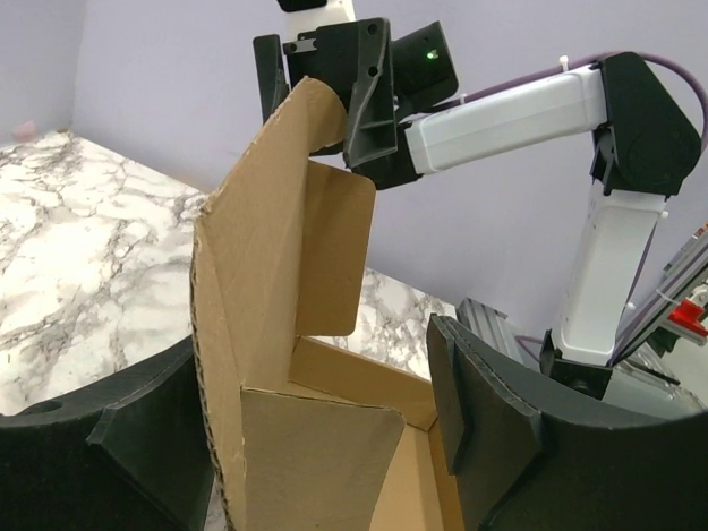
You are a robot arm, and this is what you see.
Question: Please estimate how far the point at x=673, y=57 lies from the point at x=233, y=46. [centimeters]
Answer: Just about 64 centimeters.

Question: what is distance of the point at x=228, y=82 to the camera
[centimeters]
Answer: It's roughly 69 centimeters from the lens.

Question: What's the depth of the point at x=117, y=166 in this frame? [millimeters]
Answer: Close to 681 millimeters.

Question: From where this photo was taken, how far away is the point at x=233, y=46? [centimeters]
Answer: Depth: 66 centimeters.

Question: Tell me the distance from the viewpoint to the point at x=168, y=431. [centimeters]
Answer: Maybe 9 centimeters.

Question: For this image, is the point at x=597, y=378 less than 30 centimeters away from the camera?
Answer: No.

